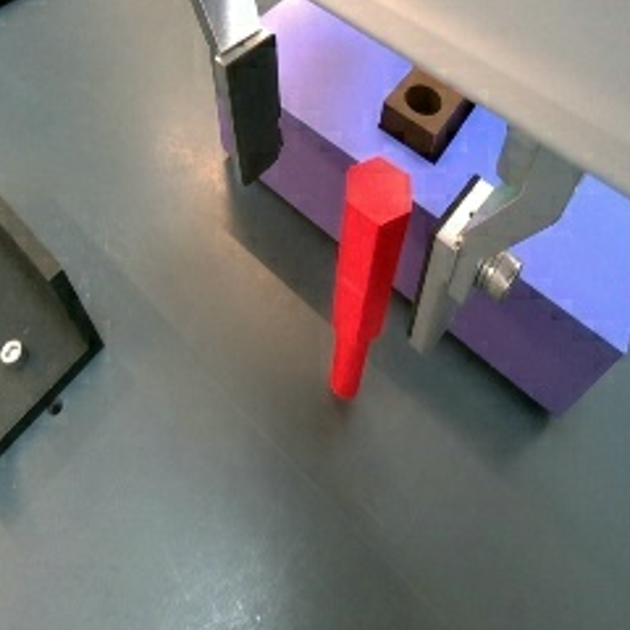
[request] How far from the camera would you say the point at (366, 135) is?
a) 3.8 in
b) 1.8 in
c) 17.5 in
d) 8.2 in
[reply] d) 8.2 in
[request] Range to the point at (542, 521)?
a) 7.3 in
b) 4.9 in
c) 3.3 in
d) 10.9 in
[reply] a) 7.3 in
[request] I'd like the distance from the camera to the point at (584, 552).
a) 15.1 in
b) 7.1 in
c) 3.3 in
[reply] b) 7.1 in
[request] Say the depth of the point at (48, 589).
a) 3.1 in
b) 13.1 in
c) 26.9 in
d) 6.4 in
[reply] d) 6.4 in
